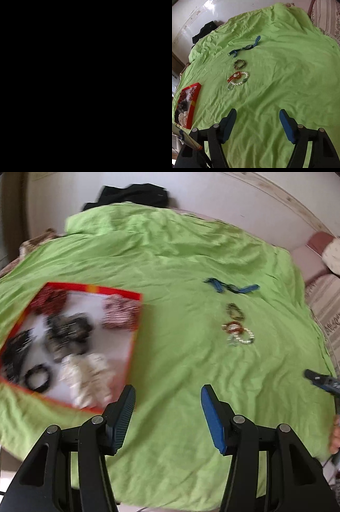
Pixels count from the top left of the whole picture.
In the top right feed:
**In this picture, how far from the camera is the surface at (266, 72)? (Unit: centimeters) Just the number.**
26.8

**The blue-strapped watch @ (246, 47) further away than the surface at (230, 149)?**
Yes

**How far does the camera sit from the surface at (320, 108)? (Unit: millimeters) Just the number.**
138

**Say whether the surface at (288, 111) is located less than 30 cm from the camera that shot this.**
Yes

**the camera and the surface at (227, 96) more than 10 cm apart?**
Yes

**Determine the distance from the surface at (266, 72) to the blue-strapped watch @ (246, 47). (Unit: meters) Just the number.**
0.243

